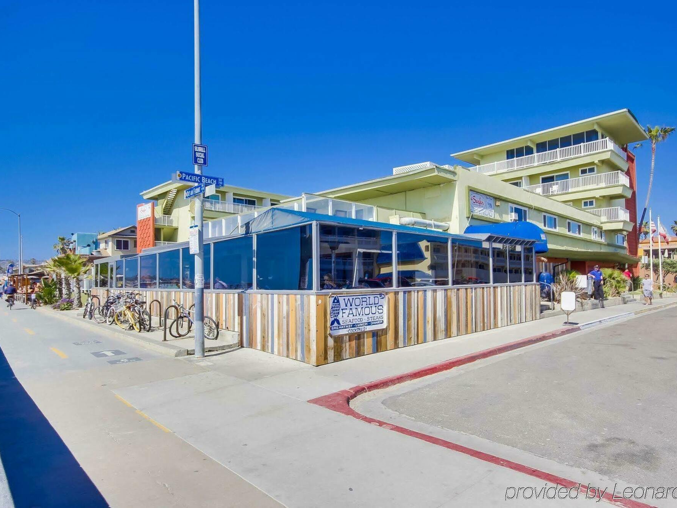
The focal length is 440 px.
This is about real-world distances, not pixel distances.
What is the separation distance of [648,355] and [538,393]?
498cm

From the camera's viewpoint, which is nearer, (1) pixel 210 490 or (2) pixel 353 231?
(1) pixel 210 490

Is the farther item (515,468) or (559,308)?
(559,308)

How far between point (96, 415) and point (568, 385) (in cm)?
724

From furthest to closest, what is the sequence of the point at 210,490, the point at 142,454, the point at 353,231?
1. the point at 353,231
2. the point at 142,454
3. the point at 210,490

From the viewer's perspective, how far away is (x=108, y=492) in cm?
374

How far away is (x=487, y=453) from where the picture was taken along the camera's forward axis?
4.62 m

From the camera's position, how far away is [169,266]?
14847 millimetres

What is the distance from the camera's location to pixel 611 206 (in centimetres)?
3947

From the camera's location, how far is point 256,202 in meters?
49.1

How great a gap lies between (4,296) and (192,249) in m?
53.1

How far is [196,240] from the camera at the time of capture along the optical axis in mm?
9663

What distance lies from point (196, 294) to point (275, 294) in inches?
67.3

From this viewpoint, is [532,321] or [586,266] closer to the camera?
[532,321]

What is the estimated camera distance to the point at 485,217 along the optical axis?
22.7 meters

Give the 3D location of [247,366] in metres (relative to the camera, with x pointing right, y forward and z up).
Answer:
(-1.76, 8.48, -2.16)

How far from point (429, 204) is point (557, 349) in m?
12.0

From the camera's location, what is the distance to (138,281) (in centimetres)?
1739

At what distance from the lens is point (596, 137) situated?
3749cm

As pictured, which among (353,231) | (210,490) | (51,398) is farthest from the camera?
(353,231)

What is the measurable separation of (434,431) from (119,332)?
10.7m

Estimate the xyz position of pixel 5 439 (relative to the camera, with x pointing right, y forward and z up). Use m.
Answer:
(-3.75, 4.88, -2.08)

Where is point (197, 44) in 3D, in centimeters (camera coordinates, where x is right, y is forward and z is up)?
(-320, 996, 473)
